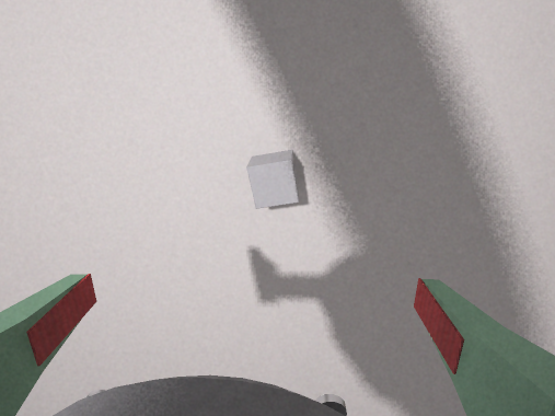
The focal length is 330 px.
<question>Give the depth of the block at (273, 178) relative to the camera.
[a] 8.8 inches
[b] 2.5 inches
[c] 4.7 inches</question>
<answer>a</answer>
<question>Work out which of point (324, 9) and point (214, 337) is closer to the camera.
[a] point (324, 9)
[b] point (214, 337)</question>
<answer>a</answer>
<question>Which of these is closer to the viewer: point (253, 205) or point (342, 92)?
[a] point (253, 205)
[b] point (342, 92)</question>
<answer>b</answer>
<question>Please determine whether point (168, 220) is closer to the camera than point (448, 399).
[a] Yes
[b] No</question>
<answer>a</answer>
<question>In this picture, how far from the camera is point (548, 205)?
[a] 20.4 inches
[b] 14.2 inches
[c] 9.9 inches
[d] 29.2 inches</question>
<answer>c</answer>
